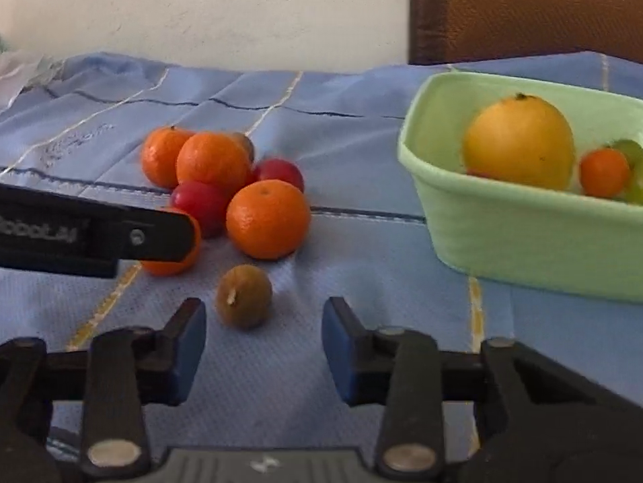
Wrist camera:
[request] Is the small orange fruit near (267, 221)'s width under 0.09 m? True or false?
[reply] True
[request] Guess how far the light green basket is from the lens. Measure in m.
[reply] 0.166
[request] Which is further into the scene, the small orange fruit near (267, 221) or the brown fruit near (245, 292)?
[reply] small orange fruit
